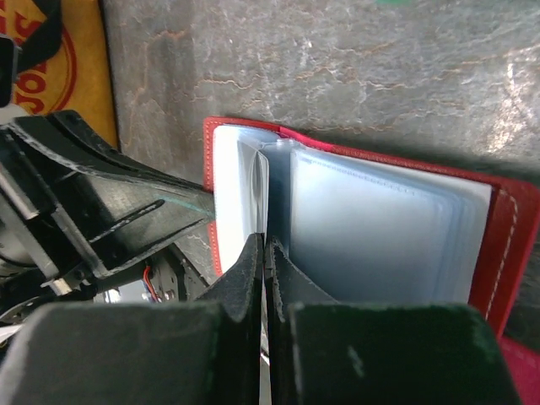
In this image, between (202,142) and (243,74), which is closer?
(243,74)

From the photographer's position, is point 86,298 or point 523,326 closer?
point 523,326

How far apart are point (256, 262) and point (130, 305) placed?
0.075 m

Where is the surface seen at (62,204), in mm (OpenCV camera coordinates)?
(-114, 0, 181)

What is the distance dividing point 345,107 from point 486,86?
4.6 centimetres

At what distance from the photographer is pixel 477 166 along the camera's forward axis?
0.089 m

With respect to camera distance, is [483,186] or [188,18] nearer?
[483,186]

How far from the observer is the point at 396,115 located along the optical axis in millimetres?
104

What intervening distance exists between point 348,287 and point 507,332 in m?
0.047

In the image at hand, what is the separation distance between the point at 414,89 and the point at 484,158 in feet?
0.093

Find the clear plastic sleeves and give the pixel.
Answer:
(371, 229)

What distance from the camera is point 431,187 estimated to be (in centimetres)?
9.2

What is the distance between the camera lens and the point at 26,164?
0.577 ft

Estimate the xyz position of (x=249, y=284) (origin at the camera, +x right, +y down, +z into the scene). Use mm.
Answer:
(-5, 22, 91)

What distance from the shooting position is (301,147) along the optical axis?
138 mm

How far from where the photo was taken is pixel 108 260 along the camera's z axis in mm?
196

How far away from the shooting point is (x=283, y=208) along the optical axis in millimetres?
147

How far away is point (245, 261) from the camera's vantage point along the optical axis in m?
0.111
